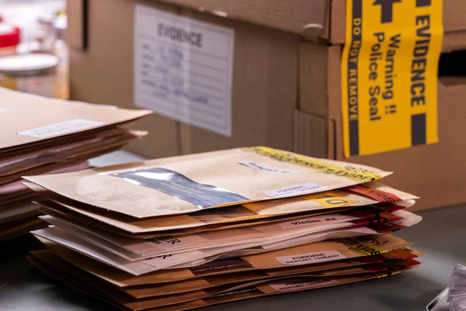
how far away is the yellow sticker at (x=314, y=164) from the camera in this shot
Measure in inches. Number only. 37.4
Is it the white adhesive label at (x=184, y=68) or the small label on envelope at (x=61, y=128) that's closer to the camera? small label on envelope
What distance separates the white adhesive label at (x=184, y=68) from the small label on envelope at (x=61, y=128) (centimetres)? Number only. 23.0
